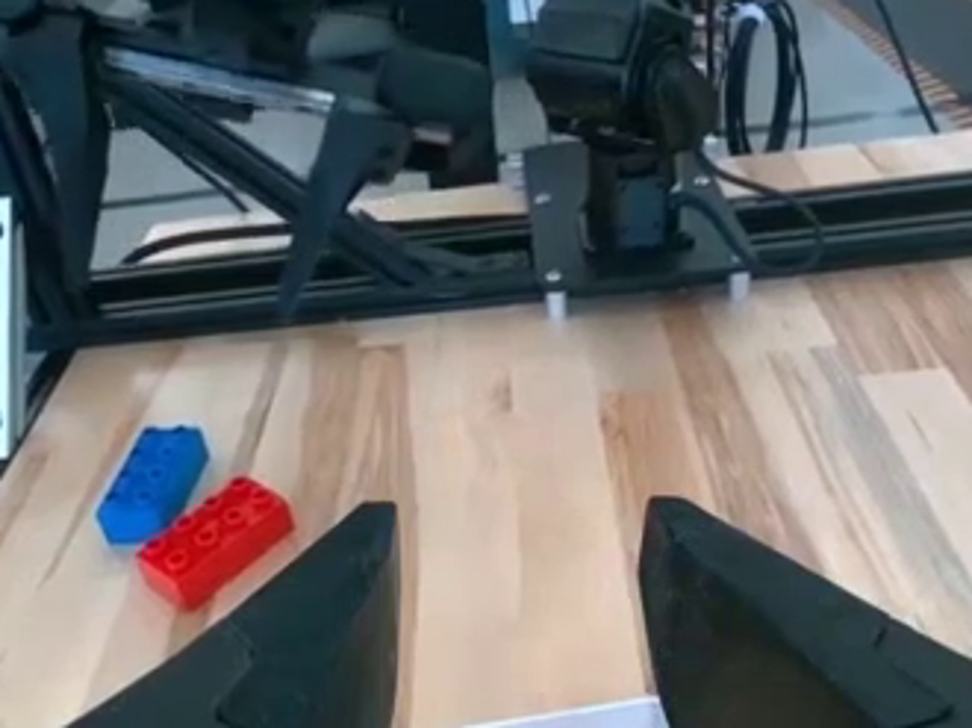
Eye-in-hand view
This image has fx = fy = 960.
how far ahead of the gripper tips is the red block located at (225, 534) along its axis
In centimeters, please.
Approx. 27 cm.

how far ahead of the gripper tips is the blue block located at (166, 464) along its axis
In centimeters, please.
Approx. 33 cm.

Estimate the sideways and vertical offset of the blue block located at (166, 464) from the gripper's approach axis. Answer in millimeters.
Left 141 mm, down 148 mm.

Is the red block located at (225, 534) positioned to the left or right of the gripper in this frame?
Left.

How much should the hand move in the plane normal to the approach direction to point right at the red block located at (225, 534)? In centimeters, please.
Left 10 cm, down 16 cm.

